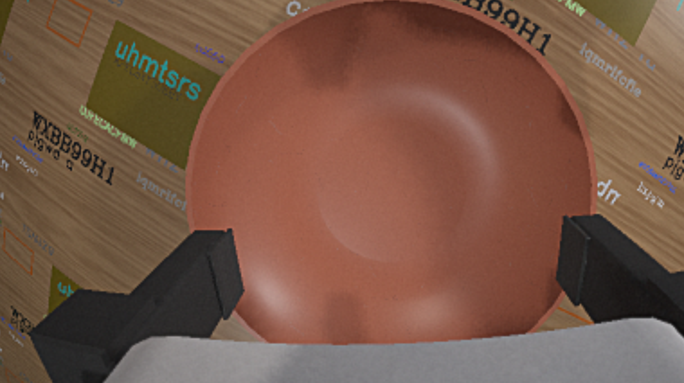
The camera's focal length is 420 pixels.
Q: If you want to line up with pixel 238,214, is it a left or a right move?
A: Pixel 238,214? left.
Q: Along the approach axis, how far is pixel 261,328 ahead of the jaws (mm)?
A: Roughly 53 millimetres.
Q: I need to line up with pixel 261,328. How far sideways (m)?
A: Probably 0.065 metres left.
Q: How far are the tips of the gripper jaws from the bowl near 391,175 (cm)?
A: The bowl near 391,175 is 9.0 centimetres away.
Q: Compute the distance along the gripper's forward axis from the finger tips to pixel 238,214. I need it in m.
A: Approx. 0.072 metres.
